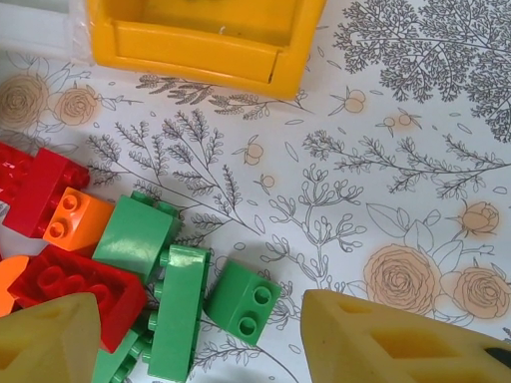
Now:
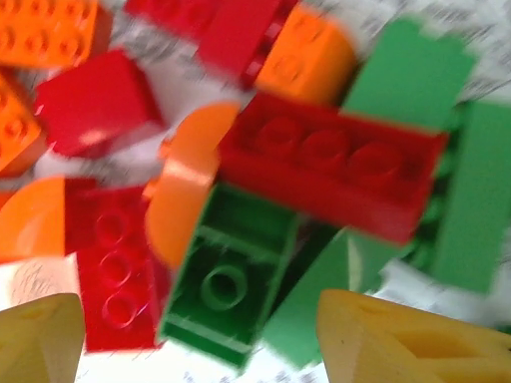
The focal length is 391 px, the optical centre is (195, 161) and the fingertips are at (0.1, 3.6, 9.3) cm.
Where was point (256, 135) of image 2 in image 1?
[38, 278]
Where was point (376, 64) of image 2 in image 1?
[112, 224]
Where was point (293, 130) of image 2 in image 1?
[60, 274]
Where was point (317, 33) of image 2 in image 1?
[79, 204]
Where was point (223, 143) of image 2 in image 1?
[12, 286]
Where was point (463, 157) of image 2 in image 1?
[165, 286]
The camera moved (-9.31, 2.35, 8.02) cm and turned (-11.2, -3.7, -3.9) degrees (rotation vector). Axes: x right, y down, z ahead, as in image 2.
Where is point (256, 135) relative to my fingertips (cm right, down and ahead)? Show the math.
Match in image 1: (38, 278)
Lens distortion: small
With the camera's turn undone = (38, 278) rotated by (11.2, 3.7, 3.9) degrees = (67, 187)
Disparity in x = 67 − 256 = -189 px
Pixels from centre = 67 − 195 = -128 px
Depth = (focal length × move right − pixels from centre × move ahead) / disparity = (391 × (-9.31) − (-128) × 8.02) / (-189) = (-3640.21 − (-1026.56)) / (-189) = -2613.65 / (-189) = 13.8 cm
Right of the camera = (x − centre x) × depth / focal length = (256 − 195) × 13.8 / 391 = 2.2 cm
Down from the camera = (y − centre y) × depth / focal length = (135 − 161) × 13.8 / 391 = -0.9 cm
From the fingertips = (right, down, depth) − fingertips = (2.2, -0.9, 13.8) − (0.1, 3.6, 9.3) = (2.1, -4.5, 4.5) cm
Would closing now pinch that exact spot? no
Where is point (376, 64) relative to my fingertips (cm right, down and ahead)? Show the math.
Match in image 1: (112, 224)
Lens distortion: small
With the camera's turn undone = (112, 224) rotated by (11.2, 3.7, 3.9) degrees = (137, 142)
Disparity in x = 137 − 376 = -239 px
Pixels from centre = 137 − 195 = -58 px
Depth = (focal length × move right − pixels from centre × move ahead) / disparity = (391 × (-9.31) − (-58) × 8.02) / (-239) = (-3640.21 − (-465.16)) / (-239) = -3175.05 / (-239) = 13.3 cm
Right of the camera = (x − centre x) × depth / focal length = (376 − 195) × 13.3 / 391 = 6.2 cm
Down from the camera = (y − centre y) × depth / focal length = (64 − 161) × 13.3 / 391 = -3.3 cm
From the fingertips = (right, down, depth) − fingertips = (6.2, -3.3, 13.3) − (0.1, 3.6, 9.3) = (6.1, -6.9, 4.0) cm
Would closing now pinch that exact spot? no
